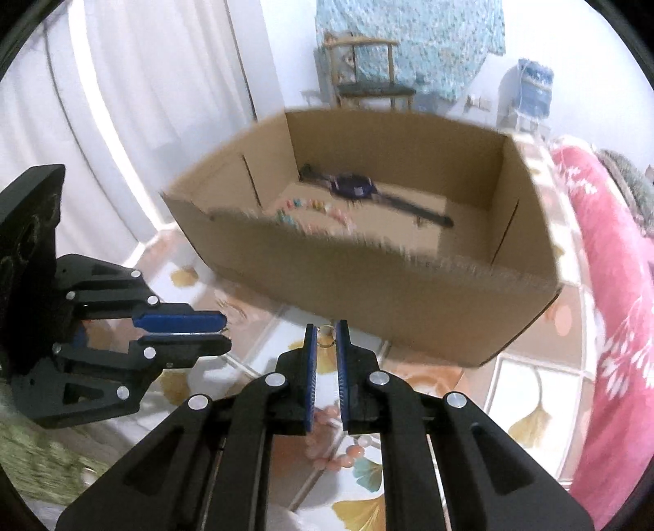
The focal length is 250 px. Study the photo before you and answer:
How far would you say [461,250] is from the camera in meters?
0.237

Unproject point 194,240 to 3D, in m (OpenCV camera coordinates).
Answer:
(-0.128, -0.029, 0.223)

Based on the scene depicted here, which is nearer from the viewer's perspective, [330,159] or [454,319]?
[454,319]

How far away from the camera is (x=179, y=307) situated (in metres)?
0.135

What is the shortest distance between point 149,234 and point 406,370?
143.7cm

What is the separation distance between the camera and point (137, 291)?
0.127 m

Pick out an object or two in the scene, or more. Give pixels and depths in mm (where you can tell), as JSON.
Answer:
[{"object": "chair", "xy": [368, 65], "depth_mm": 1361}, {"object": "pastel bead string", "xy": [311, 206]}, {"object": "dark blue watch", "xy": [354, 187], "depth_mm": 307}, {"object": "box", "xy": [368, 294], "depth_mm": 150}, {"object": "pink floral cloth", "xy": [613, 306]}]

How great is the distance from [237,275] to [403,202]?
0.209 meters

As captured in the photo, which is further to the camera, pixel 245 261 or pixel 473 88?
pixel 473 88

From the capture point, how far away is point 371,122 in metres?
0.266

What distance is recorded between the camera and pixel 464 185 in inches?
10.47

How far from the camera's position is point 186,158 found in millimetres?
1177

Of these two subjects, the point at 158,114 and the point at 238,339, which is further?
the point at 158,114

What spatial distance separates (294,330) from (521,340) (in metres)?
0.202

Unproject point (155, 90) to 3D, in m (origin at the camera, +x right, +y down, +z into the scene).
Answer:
(-0.871, -0.922, 0.816)

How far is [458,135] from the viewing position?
22.5cm

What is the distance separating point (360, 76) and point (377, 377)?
78.03 inches

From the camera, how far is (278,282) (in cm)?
19.9
